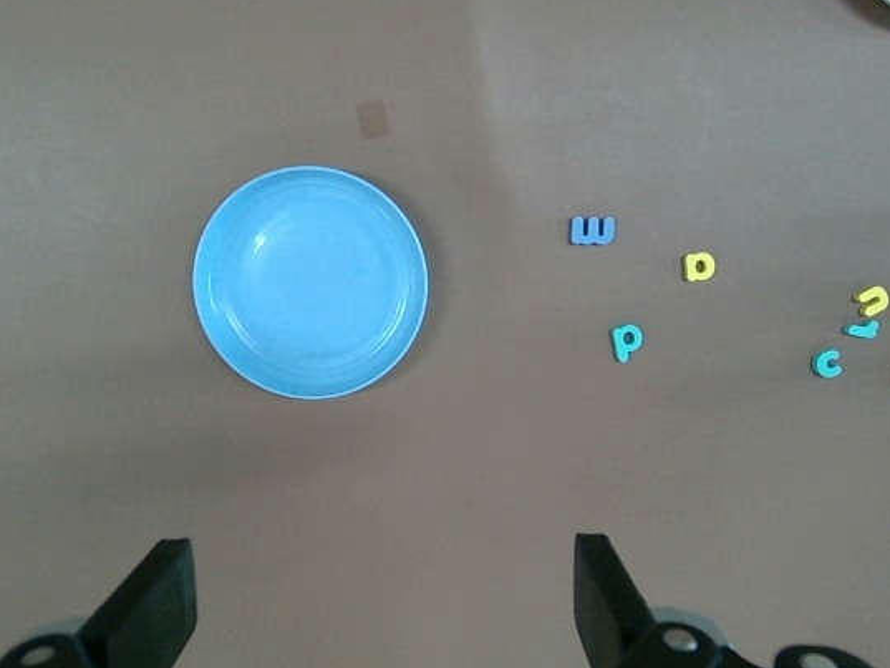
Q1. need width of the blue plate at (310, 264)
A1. approximately 19.7 centimetres

